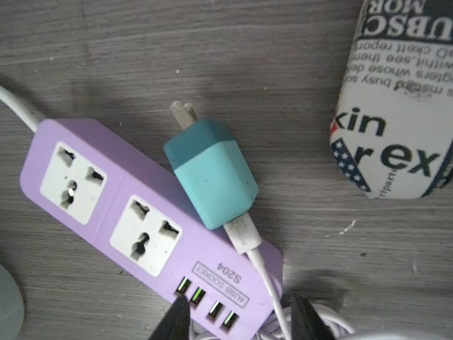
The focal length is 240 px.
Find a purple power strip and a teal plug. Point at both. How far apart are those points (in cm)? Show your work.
Purple power strip: pixel (203, 258), depth ≈ 12.6 cm
Teal plug: pixel (203, 153), depth ≈ 10.7 cm
Difference in the image plane ≈ 5.0 cm
Depth difference = 12.6 − 10.7 = 1.9 cm
Straight-line distance = √(difference in the image plane² + depth difference²) = √(5.0² + 1.9²) = 5.3 cm
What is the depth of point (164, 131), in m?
0.152
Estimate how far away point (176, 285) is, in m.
0.132
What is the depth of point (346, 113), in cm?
10.2
